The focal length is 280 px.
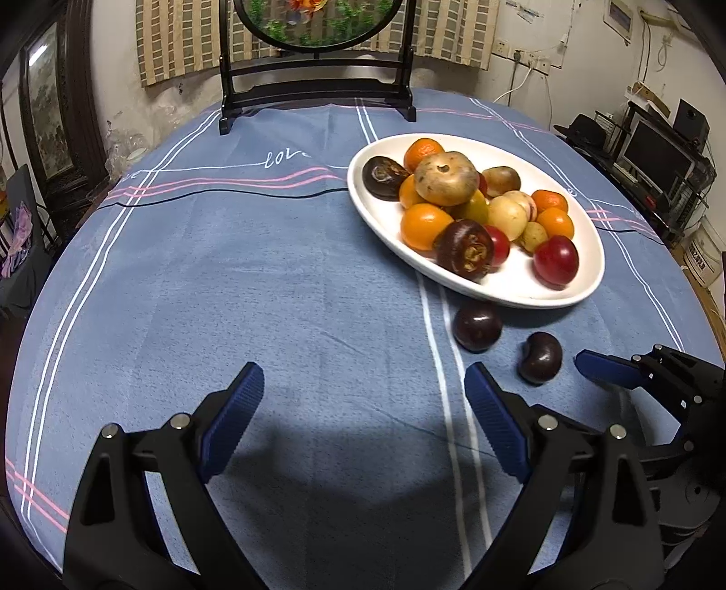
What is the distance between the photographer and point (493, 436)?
0.080 m

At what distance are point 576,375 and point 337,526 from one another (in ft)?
0.592

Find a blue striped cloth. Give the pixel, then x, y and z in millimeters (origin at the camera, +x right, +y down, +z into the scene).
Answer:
(227, 272), at (-100, -11, 188)

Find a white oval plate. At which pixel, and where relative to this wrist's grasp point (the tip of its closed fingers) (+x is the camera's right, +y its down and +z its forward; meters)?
[586,290], offset (0.163, -0.033, 0.026)

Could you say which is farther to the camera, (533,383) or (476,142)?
(476,142)

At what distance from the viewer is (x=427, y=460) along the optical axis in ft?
0.395

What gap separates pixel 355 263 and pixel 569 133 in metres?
1.407

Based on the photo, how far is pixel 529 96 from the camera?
0.925 meters

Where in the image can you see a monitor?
[653,154]

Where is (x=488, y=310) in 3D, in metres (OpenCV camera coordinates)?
(0.075, 0.013, 0.154)

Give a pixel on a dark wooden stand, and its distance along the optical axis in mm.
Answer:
(318, 95), 436 mm

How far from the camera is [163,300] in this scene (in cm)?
16.9

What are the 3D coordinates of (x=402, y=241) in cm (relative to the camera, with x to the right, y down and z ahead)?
(3.0, -3.6, 21.2)

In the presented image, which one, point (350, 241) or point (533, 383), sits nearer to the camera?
point (533, 383)

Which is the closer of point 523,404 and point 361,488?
point 523,404

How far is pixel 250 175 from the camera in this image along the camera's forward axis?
273 mm

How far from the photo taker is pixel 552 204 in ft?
0.723

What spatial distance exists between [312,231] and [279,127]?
27.3 centimetres

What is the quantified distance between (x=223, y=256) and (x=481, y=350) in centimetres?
19.6

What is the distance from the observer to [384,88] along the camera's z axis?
446 millimetres

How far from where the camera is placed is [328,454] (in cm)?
12.1
